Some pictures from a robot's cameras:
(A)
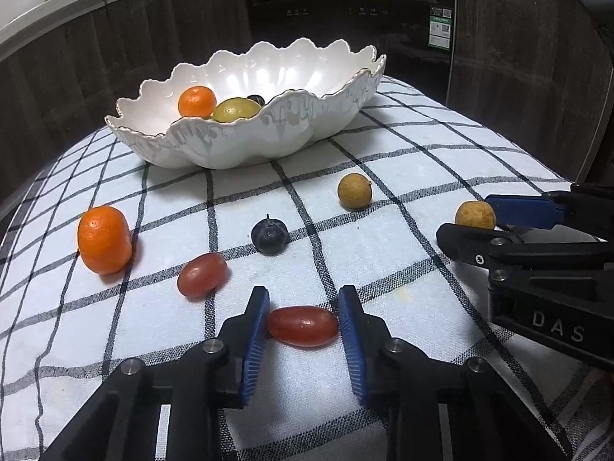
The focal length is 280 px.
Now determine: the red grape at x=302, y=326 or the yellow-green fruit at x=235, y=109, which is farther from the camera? The yellow-green fruit
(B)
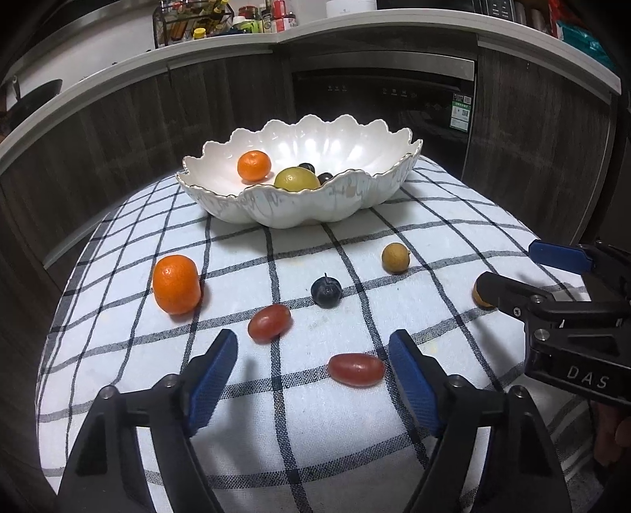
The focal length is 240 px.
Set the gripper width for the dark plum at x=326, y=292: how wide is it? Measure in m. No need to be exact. 0.02 meters
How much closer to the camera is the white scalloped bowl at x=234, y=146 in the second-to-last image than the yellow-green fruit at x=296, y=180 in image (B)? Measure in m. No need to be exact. 0.03 meters
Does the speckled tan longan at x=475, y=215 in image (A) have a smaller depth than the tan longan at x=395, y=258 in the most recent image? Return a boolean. True
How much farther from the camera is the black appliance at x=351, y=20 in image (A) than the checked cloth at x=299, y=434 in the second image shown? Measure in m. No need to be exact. 0.39 meters
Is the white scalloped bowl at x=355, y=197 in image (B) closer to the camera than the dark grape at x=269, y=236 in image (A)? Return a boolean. False
